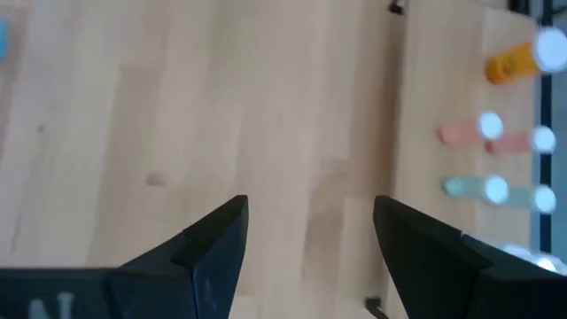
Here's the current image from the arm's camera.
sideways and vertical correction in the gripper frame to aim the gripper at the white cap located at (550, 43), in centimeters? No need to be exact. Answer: 28 centimeters right and 6 centimeters up
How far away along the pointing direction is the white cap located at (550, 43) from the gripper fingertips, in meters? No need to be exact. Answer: approximately 0.24 meters
